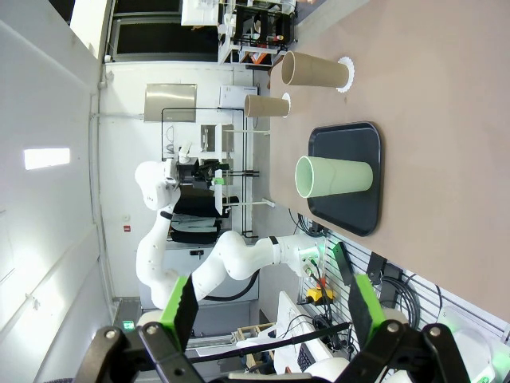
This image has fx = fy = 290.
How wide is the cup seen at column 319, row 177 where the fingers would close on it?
Roughly 7.4 cm
